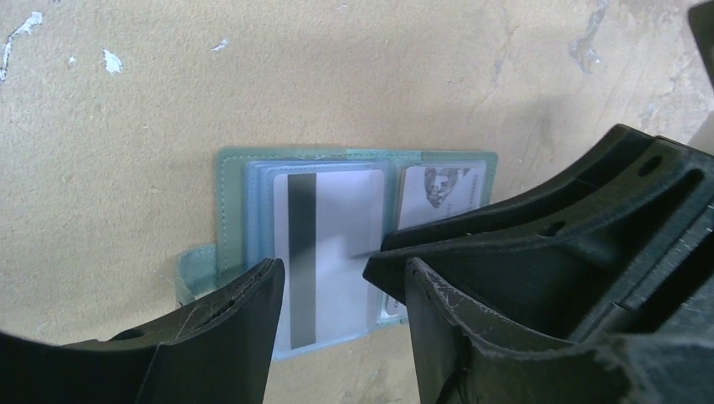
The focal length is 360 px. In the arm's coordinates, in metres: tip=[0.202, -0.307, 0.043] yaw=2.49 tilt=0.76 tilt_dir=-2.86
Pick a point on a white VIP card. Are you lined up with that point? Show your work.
White VIP card: pixel (442, 187)
Spot straight below the gripper: (318, 247)
Offset right in the image ≈ 0.073 m
Offset up in the image ≈ 0.022 m
Image right, in the arm's axes = (cos(yaw), sin(yaw)) = (cos(2.49), sin(2.49)) = (-0.795, 0.606)
Image up, in the arm's axes = (-sin(yaw), cos(yaw)) = (-0.606, -0.795)
Move = offset right * image right + offset up * image up = 0.073 * (-0.795, 0.606) + 0.022 * (-0.606, -0.795) = (-0.071, 0.027) m
Goal = tip + move = (0.202, -0.307) + (-0.071, 0.027) = (0.131, -0.280) m
Distance to move = sqrt((-0.071)^2 + 0.027^2) = 0.076 m
Lined up (within 0.02 m)? 0.076 >= 0.02, so no
